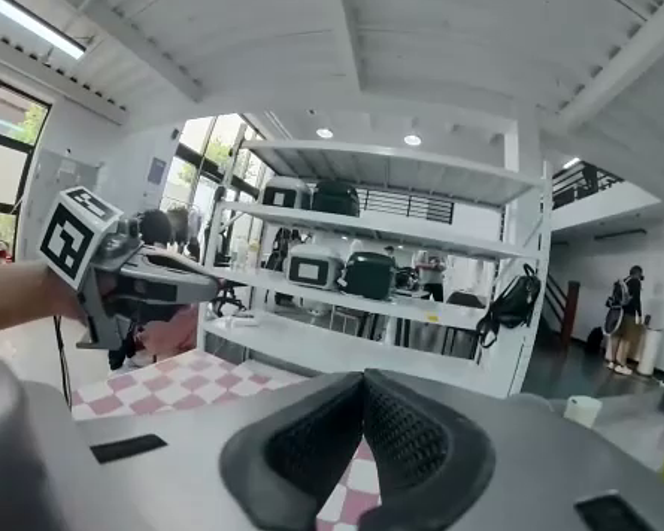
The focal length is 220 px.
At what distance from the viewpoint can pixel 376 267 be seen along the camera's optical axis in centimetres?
125.8

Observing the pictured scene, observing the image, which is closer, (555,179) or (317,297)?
(317,297)

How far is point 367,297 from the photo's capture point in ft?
4.10

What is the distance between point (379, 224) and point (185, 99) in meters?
2.75

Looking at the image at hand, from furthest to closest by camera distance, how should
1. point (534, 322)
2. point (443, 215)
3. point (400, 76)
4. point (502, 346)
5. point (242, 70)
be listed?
point (443, 215) → point (242, 70) → point (400, 76) → point (502, 346) → point (534, 322)

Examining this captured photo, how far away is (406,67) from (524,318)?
206.1 centimetres

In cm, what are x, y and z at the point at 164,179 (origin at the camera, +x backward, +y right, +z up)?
(-374.5, -322.7, 157.4)

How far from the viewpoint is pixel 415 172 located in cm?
129.8

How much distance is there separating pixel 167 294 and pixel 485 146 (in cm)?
649.6

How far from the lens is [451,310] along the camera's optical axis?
1228mm

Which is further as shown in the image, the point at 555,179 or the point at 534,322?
the point at 555,179

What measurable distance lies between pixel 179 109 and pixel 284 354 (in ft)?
10.14

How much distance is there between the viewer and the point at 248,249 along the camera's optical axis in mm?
1430

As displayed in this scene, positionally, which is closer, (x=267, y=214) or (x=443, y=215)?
(x=267, y=214)

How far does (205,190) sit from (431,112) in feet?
17.80

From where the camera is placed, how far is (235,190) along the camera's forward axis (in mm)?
6242

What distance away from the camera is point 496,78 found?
1.19 meters

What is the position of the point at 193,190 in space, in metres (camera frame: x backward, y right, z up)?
(-4.785, -3.246, 1.690)

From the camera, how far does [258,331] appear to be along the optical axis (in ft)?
4.91

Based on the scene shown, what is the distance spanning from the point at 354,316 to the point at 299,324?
2.189 feet

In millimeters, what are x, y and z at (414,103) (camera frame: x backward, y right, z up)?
(-1568, 654, 1381)

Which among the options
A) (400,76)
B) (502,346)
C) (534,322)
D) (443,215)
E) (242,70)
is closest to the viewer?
(534,322)

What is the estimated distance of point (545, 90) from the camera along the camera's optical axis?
1.04 meters
